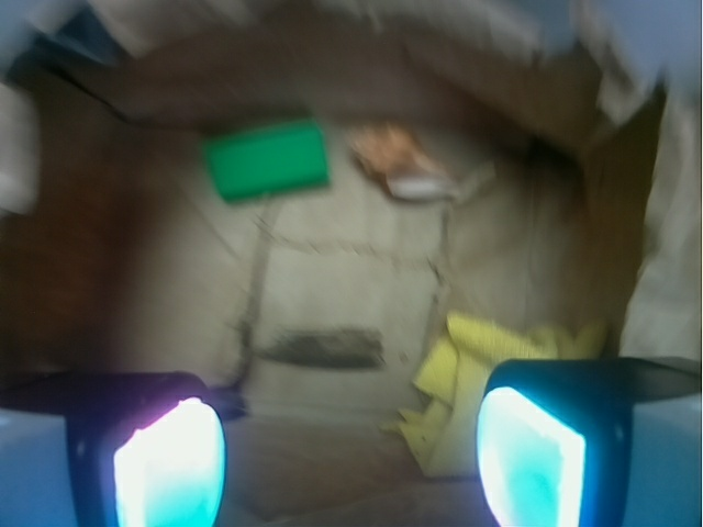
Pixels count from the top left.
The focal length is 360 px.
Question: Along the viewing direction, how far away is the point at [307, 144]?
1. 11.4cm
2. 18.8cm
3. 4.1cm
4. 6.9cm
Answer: 2.

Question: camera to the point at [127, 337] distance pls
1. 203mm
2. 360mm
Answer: 1.

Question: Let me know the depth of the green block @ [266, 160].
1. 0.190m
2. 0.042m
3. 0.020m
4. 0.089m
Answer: 1.

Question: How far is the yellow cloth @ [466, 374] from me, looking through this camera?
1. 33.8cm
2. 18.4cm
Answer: 2.

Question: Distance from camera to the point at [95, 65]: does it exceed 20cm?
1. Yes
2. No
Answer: 2.

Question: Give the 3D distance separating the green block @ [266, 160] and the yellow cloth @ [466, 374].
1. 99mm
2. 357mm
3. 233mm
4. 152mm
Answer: 4.

